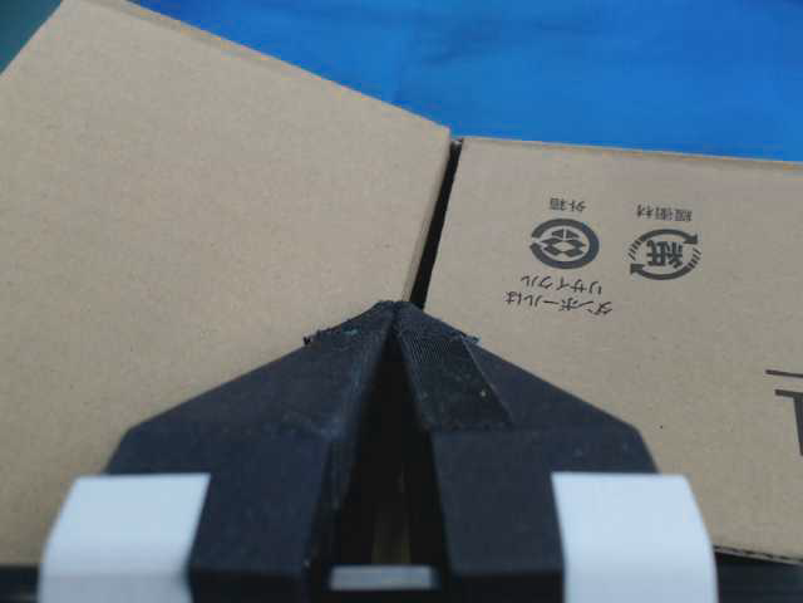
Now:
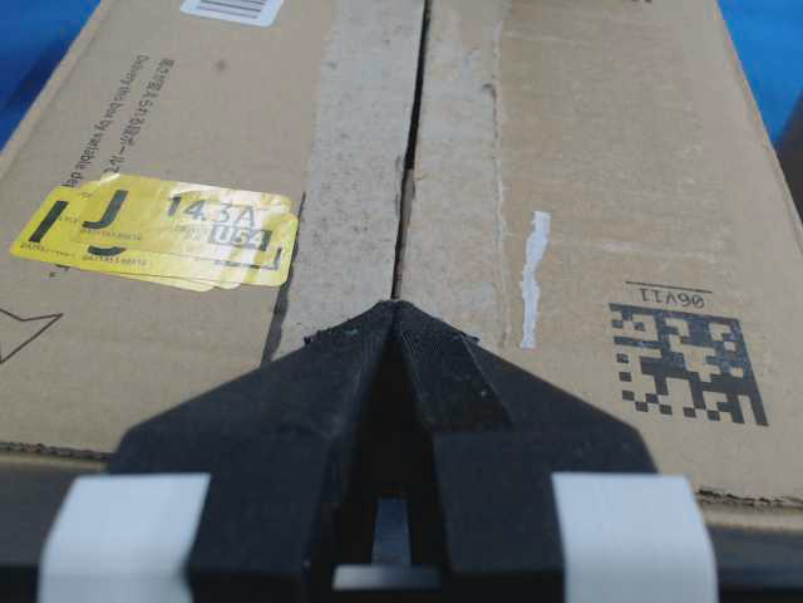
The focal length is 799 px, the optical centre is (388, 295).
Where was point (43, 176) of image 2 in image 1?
out of view
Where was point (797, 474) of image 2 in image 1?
out of view
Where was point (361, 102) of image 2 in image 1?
out of view
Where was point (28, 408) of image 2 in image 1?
out of view
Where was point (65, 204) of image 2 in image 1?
out of view
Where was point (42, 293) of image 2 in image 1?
out of view
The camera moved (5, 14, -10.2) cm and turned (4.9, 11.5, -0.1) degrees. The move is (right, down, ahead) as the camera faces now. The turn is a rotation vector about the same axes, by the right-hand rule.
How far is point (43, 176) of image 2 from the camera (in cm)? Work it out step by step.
Same point in image 1: out of view, so can't triangulate
Depth ≈ 20.7 cm
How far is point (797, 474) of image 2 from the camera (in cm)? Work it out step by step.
Same point in image 1: out of view, so can't triangulate
Depth ≈ 17.8 cm
